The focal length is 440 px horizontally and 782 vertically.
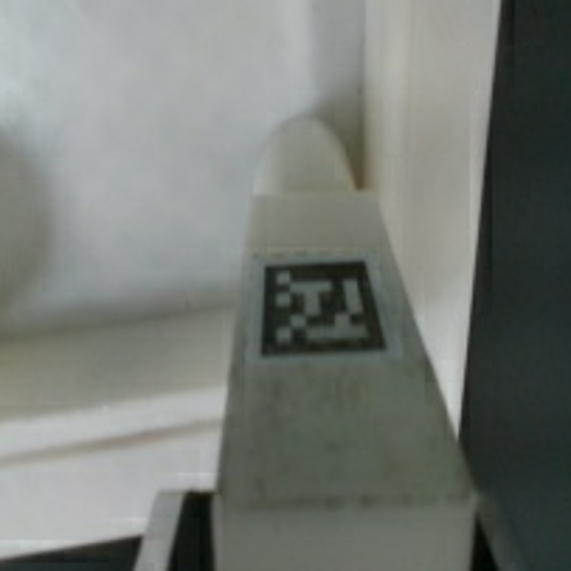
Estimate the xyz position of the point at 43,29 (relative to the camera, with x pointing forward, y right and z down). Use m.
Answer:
(0.126, -0.068, -0.040)

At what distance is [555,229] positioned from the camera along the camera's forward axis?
152mm

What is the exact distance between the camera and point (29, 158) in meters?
0.136

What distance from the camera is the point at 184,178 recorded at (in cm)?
14.0

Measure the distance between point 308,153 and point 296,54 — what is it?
19 mm

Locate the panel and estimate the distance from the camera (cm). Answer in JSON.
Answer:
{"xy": [116, 344], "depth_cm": 14.7}

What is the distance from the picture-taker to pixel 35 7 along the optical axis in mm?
125

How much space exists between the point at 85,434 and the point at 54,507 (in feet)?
0.064

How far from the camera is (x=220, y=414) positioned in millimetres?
134

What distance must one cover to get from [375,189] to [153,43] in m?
0.068

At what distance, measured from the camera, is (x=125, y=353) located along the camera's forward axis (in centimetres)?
14.4

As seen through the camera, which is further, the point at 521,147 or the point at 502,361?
the point at 502,361

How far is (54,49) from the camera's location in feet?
0.420

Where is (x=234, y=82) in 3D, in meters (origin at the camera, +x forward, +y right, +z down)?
(0.133, -0.015, -0.034)

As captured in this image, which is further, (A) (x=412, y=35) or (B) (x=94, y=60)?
(B) (x=94, y=60)

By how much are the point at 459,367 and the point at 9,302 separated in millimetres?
144

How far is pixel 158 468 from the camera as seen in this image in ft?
0.450

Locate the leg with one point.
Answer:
[336,372]

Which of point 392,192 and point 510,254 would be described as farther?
point 510,254
